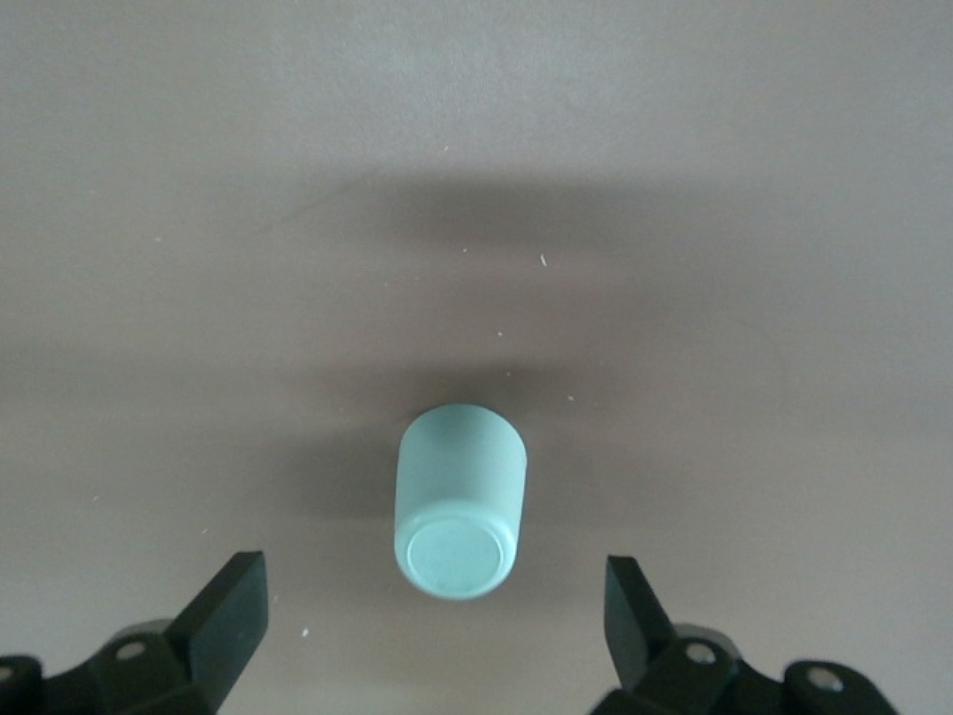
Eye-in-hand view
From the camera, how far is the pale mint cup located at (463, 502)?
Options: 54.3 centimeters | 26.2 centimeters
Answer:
26.2 centimeters
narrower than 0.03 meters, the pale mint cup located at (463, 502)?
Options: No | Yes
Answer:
No
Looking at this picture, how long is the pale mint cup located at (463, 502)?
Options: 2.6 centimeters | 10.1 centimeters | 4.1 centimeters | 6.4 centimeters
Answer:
10.1 centimeters
